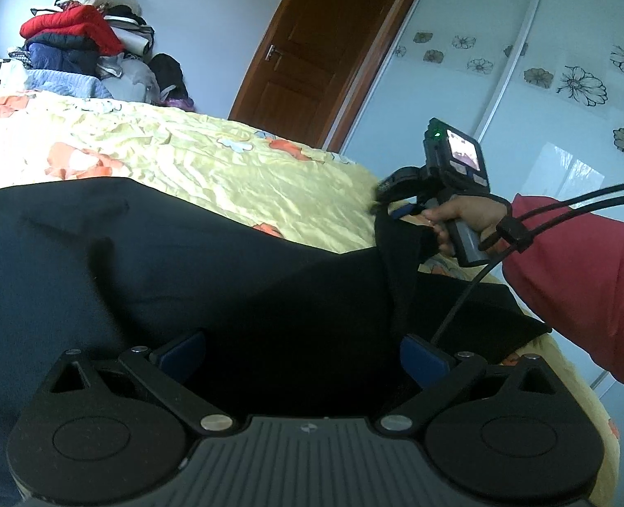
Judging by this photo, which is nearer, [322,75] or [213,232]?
[213,232]

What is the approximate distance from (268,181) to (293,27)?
2408 mm

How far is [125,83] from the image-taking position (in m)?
1.396

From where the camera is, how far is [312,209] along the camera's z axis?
37.5cm

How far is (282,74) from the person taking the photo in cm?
226.7

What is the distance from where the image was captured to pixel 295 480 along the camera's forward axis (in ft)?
0.143

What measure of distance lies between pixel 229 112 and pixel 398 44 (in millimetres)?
1551

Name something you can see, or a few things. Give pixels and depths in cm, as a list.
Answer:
- bed [229,167]: 38.4 cm

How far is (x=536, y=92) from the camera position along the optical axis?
2.232ft

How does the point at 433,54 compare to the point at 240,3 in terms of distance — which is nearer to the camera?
the point at 433,54

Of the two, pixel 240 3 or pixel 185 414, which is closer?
pixel 185 414

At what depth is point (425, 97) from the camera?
44.36 inches

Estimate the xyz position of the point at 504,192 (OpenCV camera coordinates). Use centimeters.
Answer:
(58.0, -18.7, 79.0)

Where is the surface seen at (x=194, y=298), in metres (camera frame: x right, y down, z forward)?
(-0.060, 0.023, 0.148)

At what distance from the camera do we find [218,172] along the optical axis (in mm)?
358

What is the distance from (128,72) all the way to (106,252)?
6.563 feet

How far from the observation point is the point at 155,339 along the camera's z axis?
0.129 meters

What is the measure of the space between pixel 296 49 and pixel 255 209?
249.5 cm
